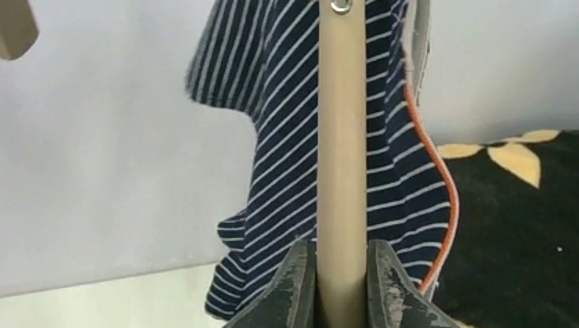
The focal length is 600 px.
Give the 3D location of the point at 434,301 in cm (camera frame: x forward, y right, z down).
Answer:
(43.5, 10.8, 10.2)

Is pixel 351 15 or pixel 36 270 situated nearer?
pixel 351 15

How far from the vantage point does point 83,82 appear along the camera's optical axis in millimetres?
492

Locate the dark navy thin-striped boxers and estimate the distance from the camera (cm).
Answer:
[271,80], 18.5 cm

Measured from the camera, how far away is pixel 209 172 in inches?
23.20

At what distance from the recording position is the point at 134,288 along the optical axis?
670mm

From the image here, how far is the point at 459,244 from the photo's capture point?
1.499 ft

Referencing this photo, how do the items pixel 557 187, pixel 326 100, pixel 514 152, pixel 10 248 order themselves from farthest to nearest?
pixel 10 248
pixel 514 152
pixel 557 187
pixel 326 100

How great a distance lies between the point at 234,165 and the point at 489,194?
244 mm

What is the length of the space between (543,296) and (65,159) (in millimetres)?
415

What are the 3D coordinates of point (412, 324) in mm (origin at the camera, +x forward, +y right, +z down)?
(90, 19, 25)

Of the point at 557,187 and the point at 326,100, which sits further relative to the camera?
the point at 557,187

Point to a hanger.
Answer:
[343,122]

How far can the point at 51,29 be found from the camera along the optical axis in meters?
0.454

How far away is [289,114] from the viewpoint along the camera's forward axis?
0.590ft

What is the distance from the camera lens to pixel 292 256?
0.423 feet

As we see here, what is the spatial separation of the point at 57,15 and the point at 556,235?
40.9cm

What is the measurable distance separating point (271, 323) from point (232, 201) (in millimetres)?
537

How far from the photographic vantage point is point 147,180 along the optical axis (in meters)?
0.583
